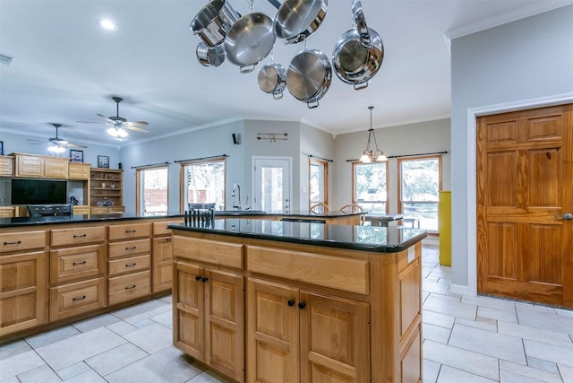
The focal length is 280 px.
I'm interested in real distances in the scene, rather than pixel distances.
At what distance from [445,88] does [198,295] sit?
15.6 feet

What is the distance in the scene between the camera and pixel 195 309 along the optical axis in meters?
1.78

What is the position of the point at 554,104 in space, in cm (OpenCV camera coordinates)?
(254, -82, 263)

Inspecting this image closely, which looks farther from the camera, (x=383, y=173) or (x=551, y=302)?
(x=383, y=173)

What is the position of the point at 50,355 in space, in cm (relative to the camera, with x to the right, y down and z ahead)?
(-171, 119, 201)

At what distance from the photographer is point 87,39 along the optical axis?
3.04m

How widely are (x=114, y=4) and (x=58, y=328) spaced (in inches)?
115

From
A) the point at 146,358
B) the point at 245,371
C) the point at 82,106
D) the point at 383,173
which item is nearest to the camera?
the point at 245,371

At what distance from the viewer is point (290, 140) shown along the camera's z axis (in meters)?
6.11

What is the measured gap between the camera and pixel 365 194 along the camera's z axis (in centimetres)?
699

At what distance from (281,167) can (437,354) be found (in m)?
4.60

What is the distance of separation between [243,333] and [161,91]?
424cm

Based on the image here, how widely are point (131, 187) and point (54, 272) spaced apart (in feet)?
21.8

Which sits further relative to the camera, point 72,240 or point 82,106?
point 82,106

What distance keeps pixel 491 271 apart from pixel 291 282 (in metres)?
2.69

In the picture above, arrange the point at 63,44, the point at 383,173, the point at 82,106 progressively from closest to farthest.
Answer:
the point at 63,44, the point at 82,106, the point at 383,173

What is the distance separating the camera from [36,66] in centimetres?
362

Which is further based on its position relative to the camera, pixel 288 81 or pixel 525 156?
pixel 525 156

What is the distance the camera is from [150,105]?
5.21 metres

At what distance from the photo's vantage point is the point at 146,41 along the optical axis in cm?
309

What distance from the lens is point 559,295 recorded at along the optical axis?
264cm

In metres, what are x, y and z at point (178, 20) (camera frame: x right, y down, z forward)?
(-1.06, -1.69, 2.73)

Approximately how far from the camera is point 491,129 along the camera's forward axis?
2939 mm
